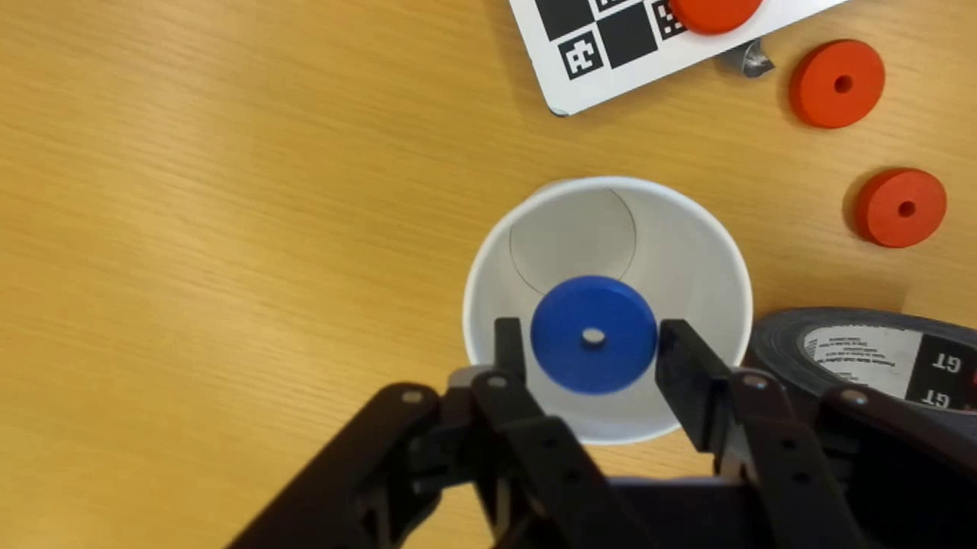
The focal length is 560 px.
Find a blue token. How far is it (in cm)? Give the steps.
Pixel: (591, 330)
Edges: (593, 276), (593, 394)
Apparent span = 394 − 276 = 118 px
Physical span ≈ 3.7 cm
Depth = focal length × physical span ÷ apparent span = 560 × 3.7 ÷ 118 = 17.6 cm
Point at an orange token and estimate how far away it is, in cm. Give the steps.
Pixel: (901, 210)
Edges: (901, 168), (901, 247)
Apparent span = 247 − 168 = 79 px
Physical span ≈ 3.6 cm
Depth = focal length × physical span ÷ apparent span = 560 × 3.6 ÷ 79 = 25.5 cm
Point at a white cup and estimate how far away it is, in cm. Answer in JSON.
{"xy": [615, 227], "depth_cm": 26.1}
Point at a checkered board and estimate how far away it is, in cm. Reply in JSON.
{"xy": [605, 44], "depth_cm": 23.0}
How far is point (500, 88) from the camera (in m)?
0.26
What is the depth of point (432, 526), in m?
0.34
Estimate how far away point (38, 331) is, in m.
0.30
